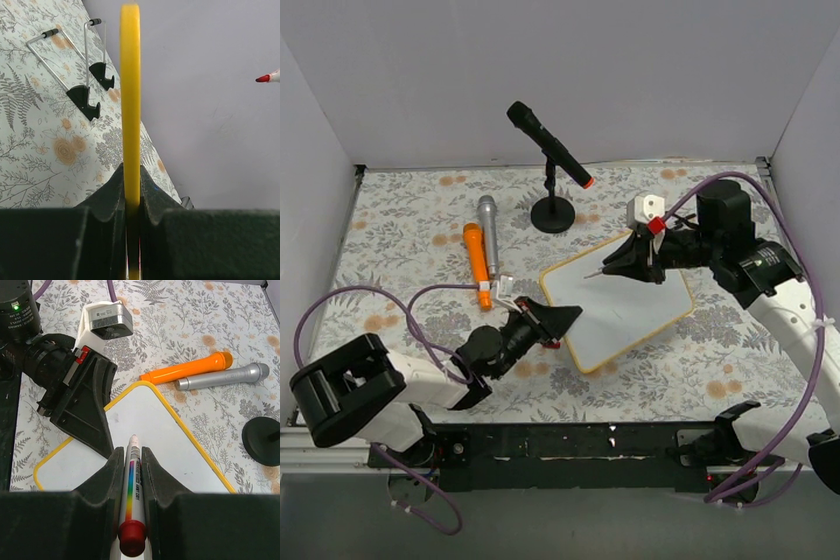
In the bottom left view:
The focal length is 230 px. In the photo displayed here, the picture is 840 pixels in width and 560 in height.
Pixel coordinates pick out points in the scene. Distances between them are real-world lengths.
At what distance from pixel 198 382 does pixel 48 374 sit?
351 millimetres

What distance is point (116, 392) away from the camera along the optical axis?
509 mm

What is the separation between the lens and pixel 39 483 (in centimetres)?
30.9

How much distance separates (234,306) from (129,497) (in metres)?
0.765

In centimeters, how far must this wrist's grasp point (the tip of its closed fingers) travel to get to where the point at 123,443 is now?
13.1

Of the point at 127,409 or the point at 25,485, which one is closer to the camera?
the point at 127,409

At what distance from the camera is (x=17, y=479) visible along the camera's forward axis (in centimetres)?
40.4

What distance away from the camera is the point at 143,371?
54.3 centimetres

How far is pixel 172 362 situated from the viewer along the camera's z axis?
569 mm

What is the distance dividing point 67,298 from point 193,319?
343mm

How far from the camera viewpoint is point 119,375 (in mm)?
528

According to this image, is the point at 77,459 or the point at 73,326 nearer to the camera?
the point at 77,459

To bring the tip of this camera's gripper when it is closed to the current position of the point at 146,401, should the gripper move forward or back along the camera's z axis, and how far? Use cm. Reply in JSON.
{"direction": "forward", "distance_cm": 12.1}

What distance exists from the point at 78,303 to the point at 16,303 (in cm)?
41.9

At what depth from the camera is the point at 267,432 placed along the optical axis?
0.512 meters

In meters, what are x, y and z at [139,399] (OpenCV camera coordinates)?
(0.000, -0.024, 0.271)

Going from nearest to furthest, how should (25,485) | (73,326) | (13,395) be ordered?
1. (25,485)
2. (13,395)
3. (73,326)

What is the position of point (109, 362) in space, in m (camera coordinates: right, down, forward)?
(-0.038, -0.072, 0.289)

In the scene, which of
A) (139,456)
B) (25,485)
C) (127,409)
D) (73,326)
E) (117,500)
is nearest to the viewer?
(117,500)

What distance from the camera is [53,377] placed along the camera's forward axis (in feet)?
0.896

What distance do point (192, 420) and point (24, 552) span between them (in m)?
0.500

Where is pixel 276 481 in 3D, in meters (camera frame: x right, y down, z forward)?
(0.290, 0.130, 0.486)

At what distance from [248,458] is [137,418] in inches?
13.28

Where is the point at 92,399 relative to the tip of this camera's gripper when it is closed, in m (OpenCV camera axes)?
(-0.053, -0.045, 0.125)

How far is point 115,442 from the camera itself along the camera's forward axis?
0.281 m

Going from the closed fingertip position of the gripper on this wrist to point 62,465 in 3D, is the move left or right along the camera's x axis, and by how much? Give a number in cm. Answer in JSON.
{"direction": "left", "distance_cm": 9.8}
